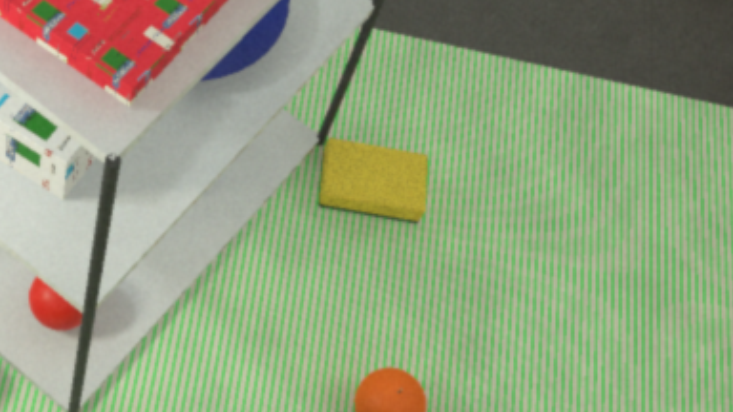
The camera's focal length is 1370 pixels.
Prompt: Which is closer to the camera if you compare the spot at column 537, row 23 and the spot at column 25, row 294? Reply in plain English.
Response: the spot at column 25, row 294

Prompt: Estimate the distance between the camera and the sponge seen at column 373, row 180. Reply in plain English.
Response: Estimated at 1.4m.

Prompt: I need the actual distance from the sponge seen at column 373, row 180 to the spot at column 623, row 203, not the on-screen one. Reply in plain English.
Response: Somewhere around 0.3m.

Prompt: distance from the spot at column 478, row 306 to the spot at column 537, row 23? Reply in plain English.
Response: About 1.3m, straight-line.

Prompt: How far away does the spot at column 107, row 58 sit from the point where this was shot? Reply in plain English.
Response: Maybe 0.8m.

